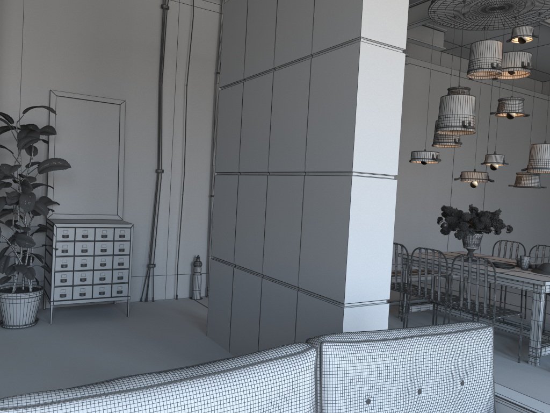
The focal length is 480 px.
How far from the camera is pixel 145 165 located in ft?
19.3

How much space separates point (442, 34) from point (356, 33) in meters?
5.43

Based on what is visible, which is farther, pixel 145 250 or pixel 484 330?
pixel 145 250

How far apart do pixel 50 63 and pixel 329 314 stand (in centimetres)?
425

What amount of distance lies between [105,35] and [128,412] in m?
5.21

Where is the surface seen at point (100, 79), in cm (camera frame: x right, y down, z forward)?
(-203, -148, 556)

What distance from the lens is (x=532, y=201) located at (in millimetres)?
10306

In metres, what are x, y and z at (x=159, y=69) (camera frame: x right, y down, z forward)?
(-1.44, -1.70, 5.91)

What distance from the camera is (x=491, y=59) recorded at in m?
4.84

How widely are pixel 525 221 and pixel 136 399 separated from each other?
1061 centimetres

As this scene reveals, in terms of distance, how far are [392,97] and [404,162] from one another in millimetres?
5370

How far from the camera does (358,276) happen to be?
9.85 feet

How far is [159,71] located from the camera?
231 inches

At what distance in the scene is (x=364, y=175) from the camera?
300 cm

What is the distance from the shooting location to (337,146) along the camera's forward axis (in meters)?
3.05

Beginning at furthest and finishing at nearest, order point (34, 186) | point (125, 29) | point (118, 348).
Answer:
point (125, 29), point (34, 186), point (118, 348)

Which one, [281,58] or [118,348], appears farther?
[118,348]

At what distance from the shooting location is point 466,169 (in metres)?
9.10

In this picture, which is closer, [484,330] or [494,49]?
[484,330]

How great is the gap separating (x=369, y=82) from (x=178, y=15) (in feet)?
12.8

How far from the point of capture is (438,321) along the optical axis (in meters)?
5.76

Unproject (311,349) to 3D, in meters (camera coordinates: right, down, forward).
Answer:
(0.13, 0.50, 1.66)

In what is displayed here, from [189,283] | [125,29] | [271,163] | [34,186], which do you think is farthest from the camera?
[189,283]
